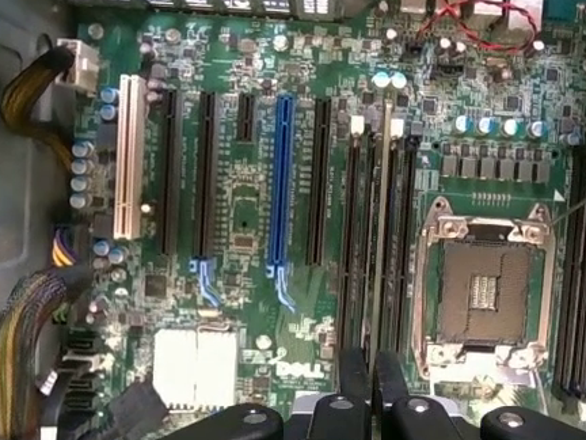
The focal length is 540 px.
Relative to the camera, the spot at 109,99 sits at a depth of 29.1 cm.
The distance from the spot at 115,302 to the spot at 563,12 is 29.5 cm.
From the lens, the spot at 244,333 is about 30.4 cm away.
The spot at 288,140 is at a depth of 28.8 cm.
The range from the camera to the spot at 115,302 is 30.6 cm.
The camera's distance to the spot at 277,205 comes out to 28.8 cm.
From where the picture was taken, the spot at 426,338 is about 29.7 cm away.
